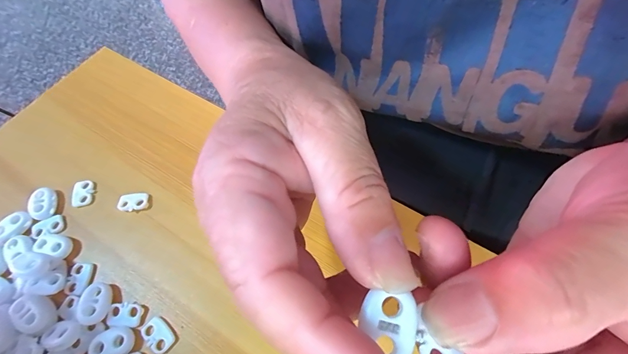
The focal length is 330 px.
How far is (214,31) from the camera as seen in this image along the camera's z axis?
7.59 inches

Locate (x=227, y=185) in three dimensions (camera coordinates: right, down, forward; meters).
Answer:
(-0.024, 0.002, 0.090)

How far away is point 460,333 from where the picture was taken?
8.2 cm

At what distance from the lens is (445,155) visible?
184mm

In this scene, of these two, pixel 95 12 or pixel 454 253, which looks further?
pixel 95 12

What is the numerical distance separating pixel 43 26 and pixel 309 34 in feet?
4.917

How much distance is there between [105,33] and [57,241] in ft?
3.988

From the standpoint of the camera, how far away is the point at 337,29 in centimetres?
16.1

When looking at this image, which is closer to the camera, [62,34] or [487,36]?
[487,36]

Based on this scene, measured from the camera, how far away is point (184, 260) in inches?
7.70

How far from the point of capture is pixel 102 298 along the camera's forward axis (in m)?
0.181

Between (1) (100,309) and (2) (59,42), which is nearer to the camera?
(1) (100,309)

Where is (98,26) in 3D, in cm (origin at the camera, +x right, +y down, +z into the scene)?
(-75.8, -53.0, 115.5)

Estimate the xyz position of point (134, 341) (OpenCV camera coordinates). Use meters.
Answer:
(-0.095, 0.087, 0.174)

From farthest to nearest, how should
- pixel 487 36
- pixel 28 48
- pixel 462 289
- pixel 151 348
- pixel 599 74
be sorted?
pixel 28 48
pixel 151 348
pixel 487 36
pixel 599 74
pixel 462 289

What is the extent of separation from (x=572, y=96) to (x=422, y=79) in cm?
6.0

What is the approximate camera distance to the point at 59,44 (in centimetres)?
113.4

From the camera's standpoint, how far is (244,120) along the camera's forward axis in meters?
0.104

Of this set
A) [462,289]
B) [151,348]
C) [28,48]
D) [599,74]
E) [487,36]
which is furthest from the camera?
[28,48]

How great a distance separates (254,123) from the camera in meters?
0.104

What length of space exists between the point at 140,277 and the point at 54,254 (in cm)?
5.4

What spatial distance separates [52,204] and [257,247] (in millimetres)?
205

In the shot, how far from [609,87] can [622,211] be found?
6.9 cm
